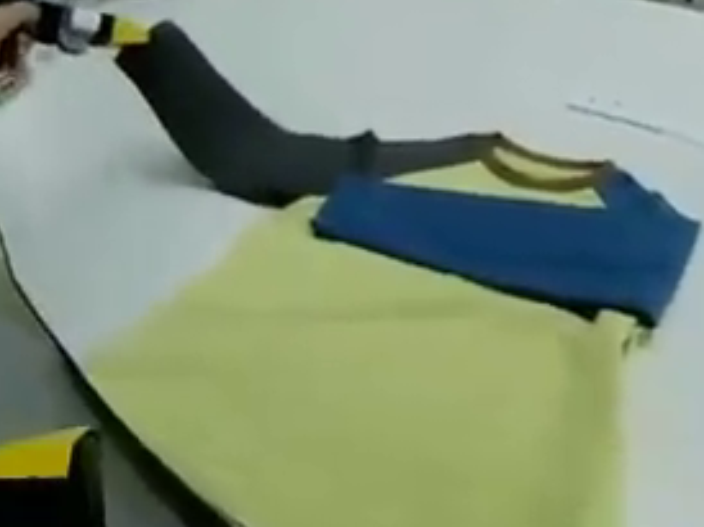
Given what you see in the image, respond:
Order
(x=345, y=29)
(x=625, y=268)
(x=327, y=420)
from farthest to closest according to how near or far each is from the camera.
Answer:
(x=345, y=29) > (x=625, y=268) > (x=327, y=420)

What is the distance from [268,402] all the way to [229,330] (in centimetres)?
7.5

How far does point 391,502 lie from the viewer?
28.5cm

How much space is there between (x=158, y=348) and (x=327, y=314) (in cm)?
13.3

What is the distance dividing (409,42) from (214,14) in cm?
57.0

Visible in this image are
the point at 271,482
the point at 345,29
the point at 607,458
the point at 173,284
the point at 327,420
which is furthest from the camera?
the point at 345,29

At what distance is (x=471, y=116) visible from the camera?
1.996 feet

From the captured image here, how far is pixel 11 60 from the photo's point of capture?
448 millimetres

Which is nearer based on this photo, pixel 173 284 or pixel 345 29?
pixel 173 284

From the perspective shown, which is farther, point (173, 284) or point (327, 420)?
point (173, 284)

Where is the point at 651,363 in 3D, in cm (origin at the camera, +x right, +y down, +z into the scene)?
(19.8, 7.3, 32.4)

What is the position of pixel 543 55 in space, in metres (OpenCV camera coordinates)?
(0.284, -0.309, 0.735)

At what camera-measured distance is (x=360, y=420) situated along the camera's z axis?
1.084 feet

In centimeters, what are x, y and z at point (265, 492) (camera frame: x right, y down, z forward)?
(-5.3, 13.5, 30.0)

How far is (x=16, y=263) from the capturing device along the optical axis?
50.5 cm

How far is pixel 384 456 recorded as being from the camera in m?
0.31

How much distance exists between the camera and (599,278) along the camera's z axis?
1.232 feet

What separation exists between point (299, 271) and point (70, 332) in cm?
20.7

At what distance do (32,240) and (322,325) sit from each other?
0.37 m

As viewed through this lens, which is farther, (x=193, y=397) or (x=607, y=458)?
(x=193, y=397)

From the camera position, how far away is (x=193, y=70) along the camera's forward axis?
0.53 metres

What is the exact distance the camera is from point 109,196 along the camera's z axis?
57.8cm

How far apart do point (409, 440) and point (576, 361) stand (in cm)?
12.1
